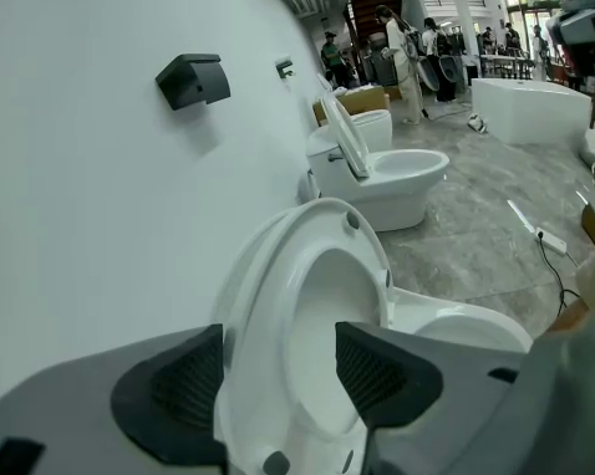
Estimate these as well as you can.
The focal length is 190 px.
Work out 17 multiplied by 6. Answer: It's 102
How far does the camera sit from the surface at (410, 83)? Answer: 189.6 cm
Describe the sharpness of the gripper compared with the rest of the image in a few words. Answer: Slightly blurry, softer than the middle
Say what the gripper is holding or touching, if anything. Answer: The gripper's jaws are open around the raised toilet seat, and it isn't clear whether they are touching it.
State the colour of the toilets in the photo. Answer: The toilets are white.
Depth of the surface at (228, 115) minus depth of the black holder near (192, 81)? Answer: 25.0 cm
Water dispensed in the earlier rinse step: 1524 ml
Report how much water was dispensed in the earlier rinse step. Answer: 1524 ml
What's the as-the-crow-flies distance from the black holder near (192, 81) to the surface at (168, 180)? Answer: 25.8 cm
